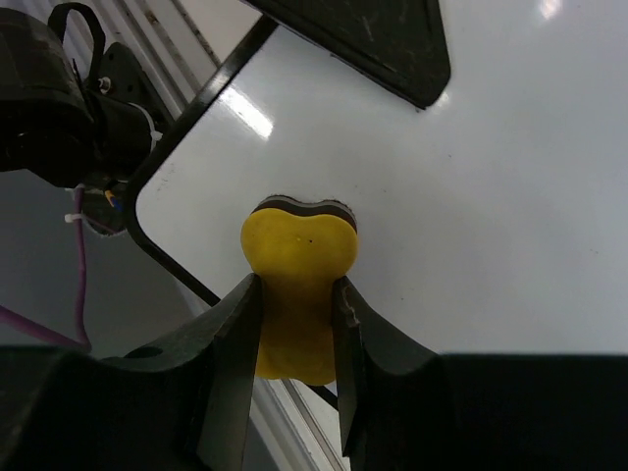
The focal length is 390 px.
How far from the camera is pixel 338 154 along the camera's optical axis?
13.4 cm

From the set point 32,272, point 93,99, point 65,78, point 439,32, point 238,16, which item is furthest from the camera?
point 32,272

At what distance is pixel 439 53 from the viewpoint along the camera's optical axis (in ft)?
0.374

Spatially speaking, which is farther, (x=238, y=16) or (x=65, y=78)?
(x=238, y=16)

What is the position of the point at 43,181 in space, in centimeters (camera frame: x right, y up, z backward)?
(-29.4, 6.6, -41.2)

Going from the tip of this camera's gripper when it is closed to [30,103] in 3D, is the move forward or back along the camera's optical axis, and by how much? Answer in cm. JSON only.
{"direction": "forward", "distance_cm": 5.6}

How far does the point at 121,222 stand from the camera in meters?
0.347

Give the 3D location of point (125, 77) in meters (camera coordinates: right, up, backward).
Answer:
(-0.170, 0.147, -0.341)

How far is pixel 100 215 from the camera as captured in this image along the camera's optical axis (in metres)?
0.359

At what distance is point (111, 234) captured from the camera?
0.359 metres

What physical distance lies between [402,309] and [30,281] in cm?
43.0

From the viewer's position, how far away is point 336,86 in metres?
0.125

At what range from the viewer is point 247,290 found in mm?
121

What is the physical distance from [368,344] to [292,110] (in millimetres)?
82

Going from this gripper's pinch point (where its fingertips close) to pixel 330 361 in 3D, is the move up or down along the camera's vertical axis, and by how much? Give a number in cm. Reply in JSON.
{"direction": "down", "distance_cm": 2.9}

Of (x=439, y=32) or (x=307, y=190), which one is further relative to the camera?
(x=307, y=190)

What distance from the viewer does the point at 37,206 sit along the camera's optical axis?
16.04 inches

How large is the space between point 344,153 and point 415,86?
31 mm

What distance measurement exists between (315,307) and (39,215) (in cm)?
40.1

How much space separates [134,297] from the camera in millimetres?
352

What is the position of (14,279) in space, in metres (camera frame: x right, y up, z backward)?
(-0.335, -0.042, -0.424)

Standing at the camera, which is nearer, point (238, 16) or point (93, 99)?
point (93, 99)

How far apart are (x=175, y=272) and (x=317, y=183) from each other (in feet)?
0.224

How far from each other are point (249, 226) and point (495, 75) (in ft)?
0.312

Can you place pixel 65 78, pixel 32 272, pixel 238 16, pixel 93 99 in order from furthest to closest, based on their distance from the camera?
pixel 32 272 > pixel 238 16 > pixel 93 99 > pixel 65 78

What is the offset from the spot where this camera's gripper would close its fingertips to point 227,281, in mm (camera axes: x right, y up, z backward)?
(-29, 1, -5)

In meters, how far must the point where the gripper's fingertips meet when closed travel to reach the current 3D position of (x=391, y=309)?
0.040
